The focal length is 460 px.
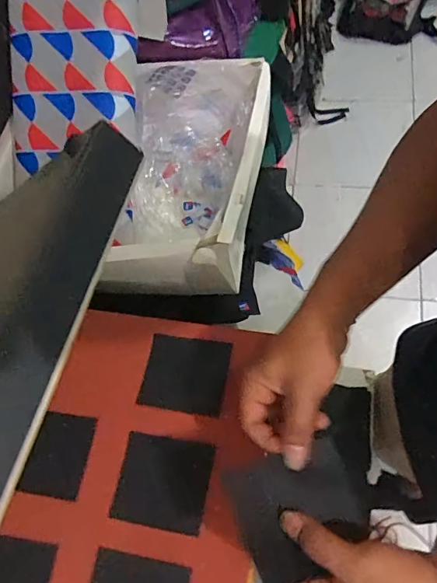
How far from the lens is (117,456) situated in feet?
1.662

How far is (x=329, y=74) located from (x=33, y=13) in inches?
51.39

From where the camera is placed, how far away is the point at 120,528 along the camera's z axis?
47.3 cm

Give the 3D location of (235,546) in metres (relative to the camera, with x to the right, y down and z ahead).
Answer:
(0.017, 0.256, 0.461)

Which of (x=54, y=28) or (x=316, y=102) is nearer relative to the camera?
(x=54, y=28)

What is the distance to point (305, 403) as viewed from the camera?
361 millimetres

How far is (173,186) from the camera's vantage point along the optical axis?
770 mm

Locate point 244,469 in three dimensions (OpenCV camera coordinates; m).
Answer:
(0.028, 0.191, 0.493)

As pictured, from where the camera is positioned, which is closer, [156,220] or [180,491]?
[180,491]

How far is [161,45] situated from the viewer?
2.649 feet

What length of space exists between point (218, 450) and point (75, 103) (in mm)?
506

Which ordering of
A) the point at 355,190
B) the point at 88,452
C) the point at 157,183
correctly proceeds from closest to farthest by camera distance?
the point at 88,452 → the point at 157,183 → the point at 355,190

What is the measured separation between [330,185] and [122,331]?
1.180 m

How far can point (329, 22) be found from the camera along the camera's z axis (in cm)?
183.9

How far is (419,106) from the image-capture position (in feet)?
5.986

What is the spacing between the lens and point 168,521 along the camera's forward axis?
477 millimetres

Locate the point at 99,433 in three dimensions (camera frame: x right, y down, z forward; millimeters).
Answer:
(-136, 161, 520)

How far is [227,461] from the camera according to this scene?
1.638 feet

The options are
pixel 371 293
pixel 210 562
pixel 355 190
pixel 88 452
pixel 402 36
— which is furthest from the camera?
pixel 402 36

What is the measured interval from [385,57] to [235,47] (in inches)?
46.52

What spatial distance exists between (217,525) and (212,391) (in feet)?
0.453

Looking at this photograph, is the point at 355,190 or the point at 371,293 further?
the point at 355,190

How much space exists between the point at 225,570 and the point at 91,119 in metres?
0.601
